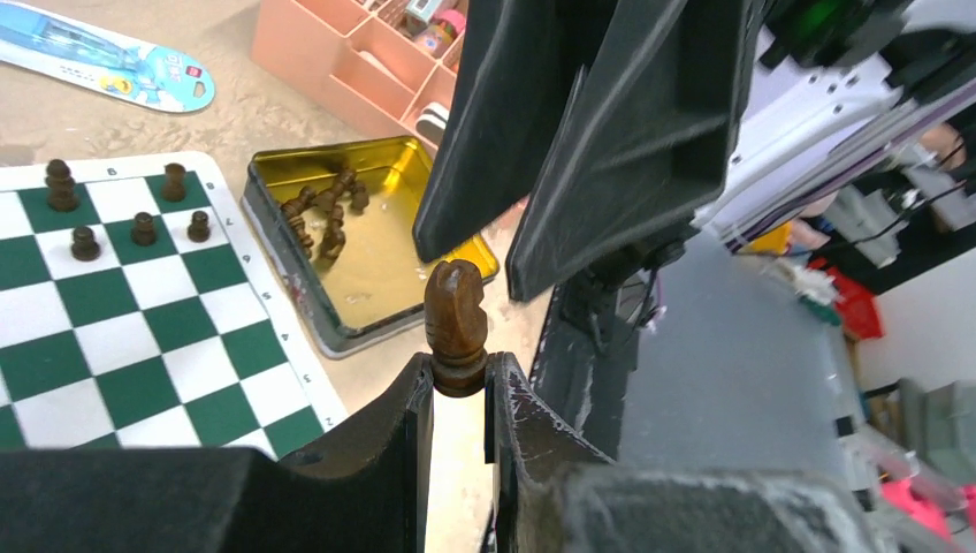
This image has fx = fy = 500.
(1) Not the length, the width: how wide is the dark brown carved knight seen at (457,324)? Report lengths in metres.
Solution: Close to 0.016 m.
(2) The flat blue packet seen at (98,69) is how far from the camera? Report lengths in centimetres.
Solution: Estimated at 40.7 cm.
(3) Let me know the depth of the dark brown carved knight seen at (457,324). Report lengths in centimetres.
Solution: Depth: 12.3 cm.
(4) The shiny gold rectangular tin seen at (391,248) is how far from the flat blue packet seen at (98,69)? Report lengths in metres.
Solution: The distance is about 0.281 m.
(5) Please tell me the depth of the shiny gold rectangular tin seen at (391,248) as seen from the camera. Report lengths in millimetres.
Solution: About 478 mm.
